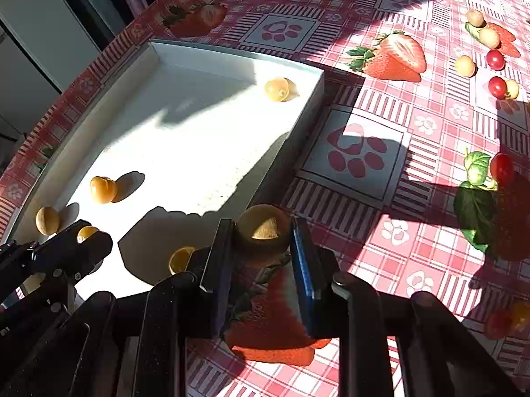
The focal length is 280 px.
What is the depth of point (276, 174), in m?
0.182
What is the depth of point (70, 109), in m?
0.258
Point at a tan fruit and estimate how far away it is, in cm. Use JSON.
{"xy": [261, 237], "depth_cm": 10.9}
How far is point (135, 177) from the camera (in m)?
0.225
